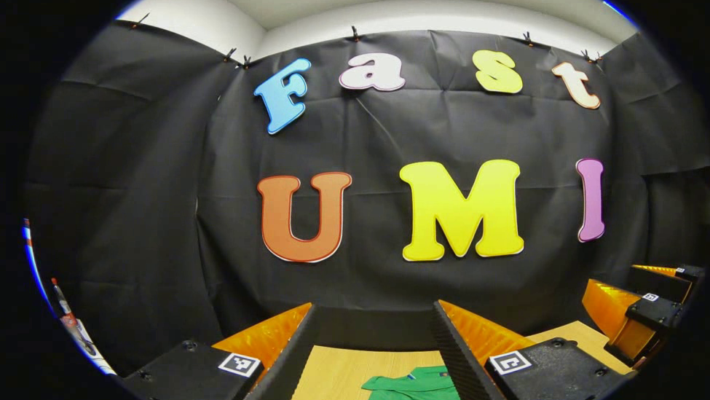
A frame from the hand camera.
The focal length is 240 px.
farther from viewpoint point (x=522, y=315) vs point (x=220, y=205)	point (x=220, y=205)
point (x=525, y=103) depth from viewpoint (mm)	547
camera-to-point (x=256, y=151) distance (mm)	746
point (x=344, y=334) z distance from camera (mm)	575
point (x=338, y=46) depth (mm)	743
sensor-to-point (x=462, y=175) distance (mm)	561
